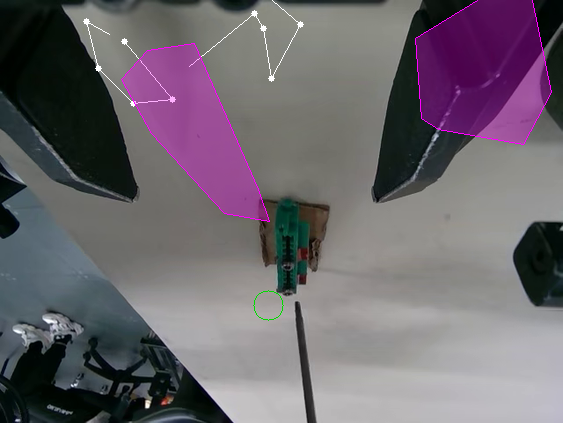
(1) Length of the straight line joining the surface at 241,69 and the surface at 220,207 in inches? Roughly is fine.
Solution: 2
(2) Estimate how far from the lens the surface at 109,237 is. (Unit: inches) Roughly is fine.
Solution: 6
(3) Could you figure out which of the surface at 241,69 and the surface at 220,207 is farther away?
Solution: surface at 220,207
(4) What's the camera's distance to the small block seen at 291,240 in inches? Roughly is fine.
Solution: 5
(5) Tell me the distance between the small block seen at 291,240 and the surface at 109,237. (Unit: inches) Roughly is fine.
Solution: 4
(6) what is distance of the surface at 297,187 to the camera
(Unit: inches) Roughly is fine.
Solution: 5
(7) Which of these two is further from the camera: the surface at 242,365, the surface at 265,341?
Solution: surface at 242,365
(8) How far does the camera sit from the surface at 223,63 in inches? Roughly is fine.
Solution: 4
